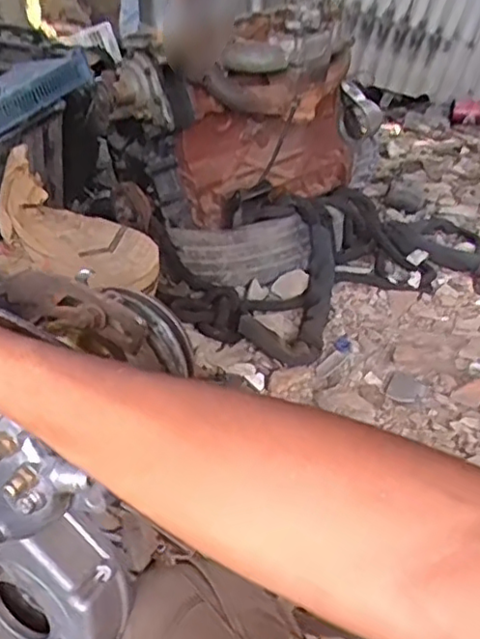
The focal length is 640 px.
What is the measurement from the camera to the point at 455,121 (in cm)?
270.7

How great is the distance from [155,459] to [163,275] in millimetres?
1242

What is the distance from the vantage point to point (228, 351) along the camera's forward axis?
1327 millimetres

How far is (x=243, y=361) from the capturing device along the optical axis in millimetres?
1295

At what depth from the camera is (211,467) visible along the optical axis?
0.884 ft

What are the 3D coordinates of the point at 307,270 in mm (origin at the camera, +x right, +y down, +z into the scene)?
(159, -114, 1516)

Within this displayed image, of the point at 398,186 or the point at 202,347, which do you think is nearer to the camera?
the point at 202,347

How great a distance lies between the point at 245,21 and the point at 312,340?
2.281 feet

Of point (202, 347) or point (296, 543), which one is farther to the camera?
point (202, 347)

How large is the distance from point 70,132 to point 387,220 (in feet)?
3.086

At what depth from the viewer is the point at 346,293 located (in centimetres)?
155.8

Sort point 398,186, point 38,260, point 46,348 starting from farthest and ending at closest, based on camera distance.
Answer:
1. point 398,186
2. point 38,260
3. point 46,348

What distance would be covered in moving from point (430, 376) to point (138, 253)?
2.119 ft

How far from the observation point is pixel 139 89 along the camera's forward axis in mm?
1342

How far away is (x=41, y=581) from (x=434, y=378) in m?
0.991

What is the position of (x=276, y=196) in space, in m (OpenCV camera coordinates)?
(0.088, -0.297, 1.566)

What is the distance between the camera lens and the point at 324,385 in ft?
4.131

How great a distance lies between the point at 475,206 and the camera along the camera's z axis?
2.066 m

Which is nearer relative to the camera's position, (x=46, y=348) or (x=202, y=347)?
(x=46, y=348)

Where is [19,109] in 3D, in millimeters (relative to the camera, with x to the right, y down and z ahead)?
(-440, -419, 1288)

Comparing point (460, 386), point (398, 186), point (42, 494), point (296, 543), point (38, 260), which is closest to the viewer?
point (296, 543)

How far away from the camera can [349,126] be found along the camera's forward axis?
1650mm

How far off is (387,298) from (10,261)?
87.6 cm
